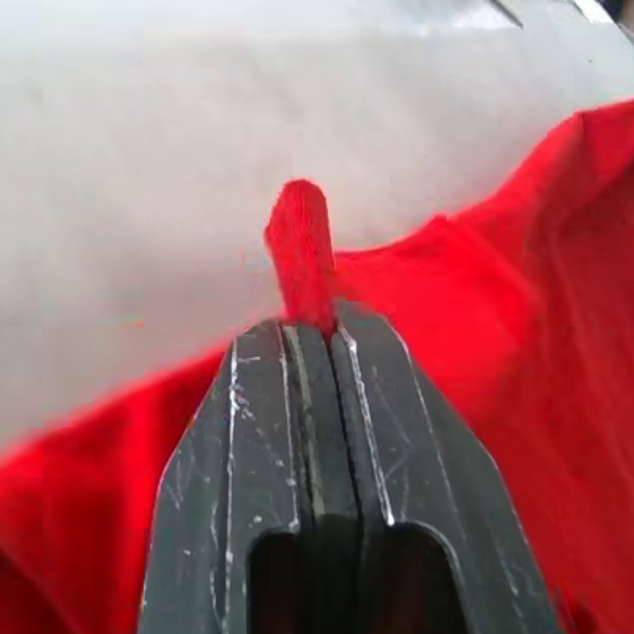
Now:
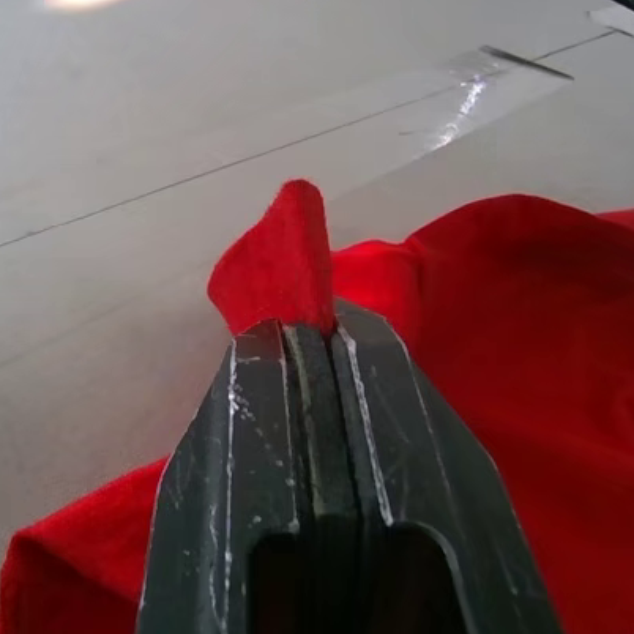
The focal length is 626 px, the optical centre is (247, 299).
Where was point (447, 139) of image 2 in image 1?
[395, 34]
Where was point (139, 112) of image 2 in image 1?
out of view
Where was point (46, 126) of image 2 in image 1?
out of view
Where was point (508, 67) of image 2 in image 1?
out of view
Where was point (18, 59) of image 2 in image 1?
out of view
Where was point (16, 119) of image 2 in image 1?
out of view
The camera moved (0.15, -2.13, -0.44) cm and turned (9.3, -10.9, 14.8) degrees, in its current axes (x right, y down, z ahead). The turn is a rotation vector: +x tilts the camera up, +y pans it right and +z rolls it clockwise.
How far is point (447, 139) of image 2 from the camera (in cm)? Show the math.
Match in image 1: (395, 34)
Lens distortion: small
Without the rotation = (395, 34) rotated by (-9.3, 10.9, -14.8) degrees = (453, 92)
Shift in y = 92 - 139 = -47 px
Pixels from centre = 92 - 299 = -207 px
Depth = (focal length * move down - pixels from centre * move ahead) / shift = (626 * (-2.13) - (-207) * (-0.44)) / (-47) = (-1333.38 - 91.08) / (-47) = -1424.46 / (-47) = 30.3 cm
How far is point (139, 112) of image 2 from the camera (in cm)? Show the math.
Match in image 1: out of view, so can't triangulate
Depth ~ 24.3 cm
